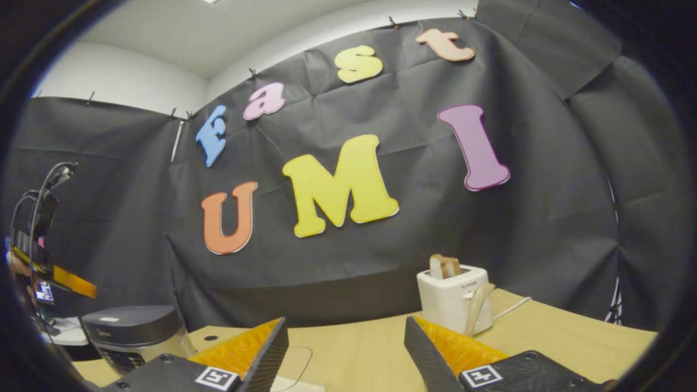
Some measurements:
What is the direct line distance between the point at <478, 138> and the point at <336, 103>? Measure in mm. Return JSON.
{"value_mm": 532}
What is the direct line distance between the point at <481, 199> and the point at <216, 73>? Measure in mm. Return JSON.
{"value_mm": 2482}
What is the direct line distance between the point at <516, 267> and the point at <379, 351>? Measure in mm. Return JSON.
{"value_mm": 522}
